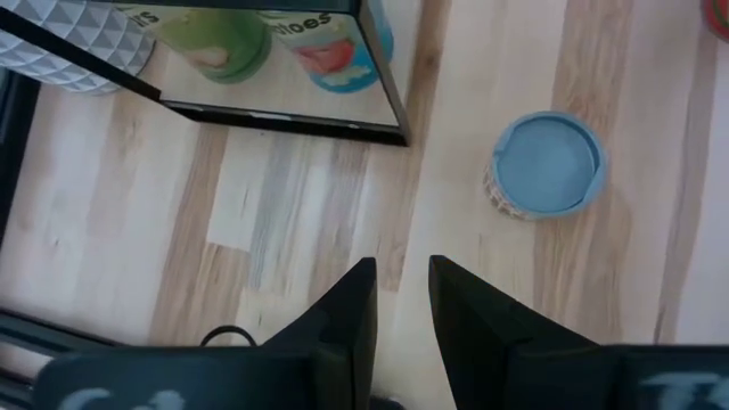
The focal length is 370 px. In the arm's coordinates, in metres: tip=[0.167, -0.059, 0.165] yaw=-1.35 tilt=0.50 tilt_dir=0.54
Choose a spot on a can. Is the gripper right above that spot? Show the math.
Can: pixel (219, 38)
Where the gripper would land: (421, 261)
Offset right in the image ≈ -0.121 m
Offset up in the image ≈ 0.142 m
Image right, in the arm's axes = (cos(yaw), sin(yaw)) = (cos(-1.35), sin(-1.35)) = (0.219, -0.976)
Image up, in the arm's axes = (-sin(yaw), cos(yaw)) = (0.976, 0.219)
Move = offset right × image right + offset up × image up = -0.121 × (0.219, -0.976) + 0.142 × (0.976, 0.219) = (0.112, 0.149) m
New position = tip + move = (0.167, -0.059) + (0.112, 0.149) = (0.279, 0.090) m
Distance to move = √(0.112² + 0.149²) = 0.186 m
Lined up (within 0.02 m)? 0.186 ≥ 0.02, so no
